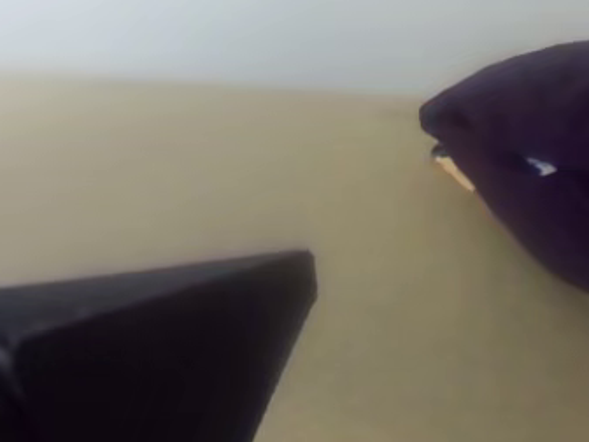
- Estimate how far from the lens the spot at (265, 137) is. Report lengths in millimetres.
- ~493 mm.
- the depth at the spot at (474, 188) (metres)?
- ~0.36 m.
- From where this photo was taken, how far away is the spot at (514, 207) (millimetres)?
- ~320 mm.
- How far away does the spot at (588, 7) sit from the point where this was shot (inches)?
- ~24 in.
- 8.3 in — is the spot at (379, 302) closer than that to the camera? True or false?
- False.
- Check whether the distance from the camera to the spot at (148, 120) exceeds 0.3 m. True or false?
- True.
